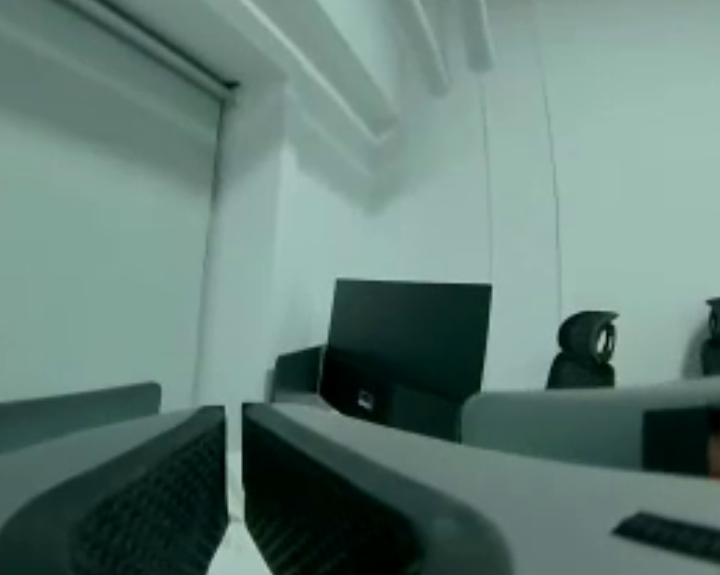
Tell me the distance between the point at column 243, row 40 and the point at column 315, row 170.
A. 0.27 m B. 0.07 m C. 0.14 m D. 0.52 m
D

How far is the point at column 237, row 381 from me, looking through this camera?
A. 7.34 m B. 2.04 m C. 3.87 m D. 1.07 m
D

From where the camera is, is the point at column 243, row 40 the more distant one compared to the point at column 407, row 123?
A. No B. Yes
A

Seen from the camera, which is farther off, the point at column 315, row 170 or the point at column 512, row 354?
A. the point at column 512, row 354 B. the point at column 315, row 170
A

Estimate depth: the point at column 360, row 265.
A. 1.84 m B. 1.18 m
A

What's the depth to the point at column 565, row 187?
A. 1.16 m B. 1.85 m
B

Length of the straight line joining the point at column 565, row 187 and the point at column 237, row 381?
A. 0.35 m B. 1.59 m C. 0.75 m
B

what is distance between the point at column 512, row 354 and the point at column 360, row 265
A. 0.41 m B. 0.76 m
B

